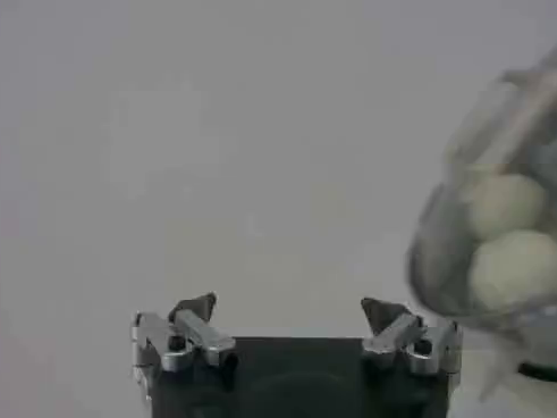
camera-to-spot at [92, 24] distance: 0.620 meters
true distance the spot at [47, 134] to the spot at [92, 24]: 0.202 meters
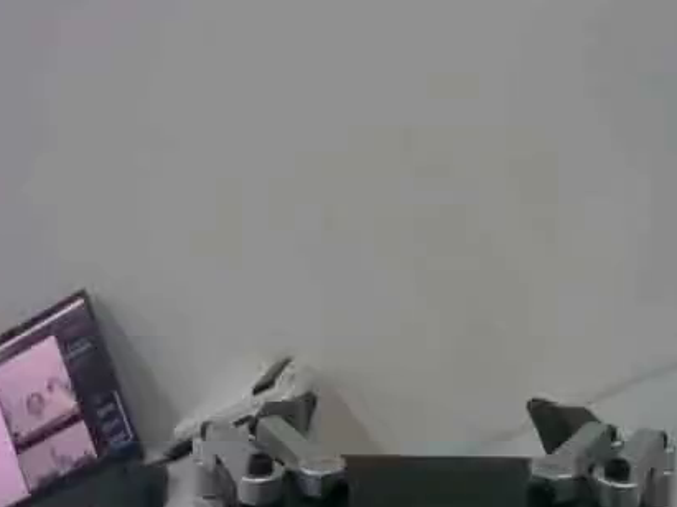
camera-to-spot at [438, 18] distance: 0.627 meters
true distance the spot at [84, 382] to the spot at [74, 17]: 0.474 meters
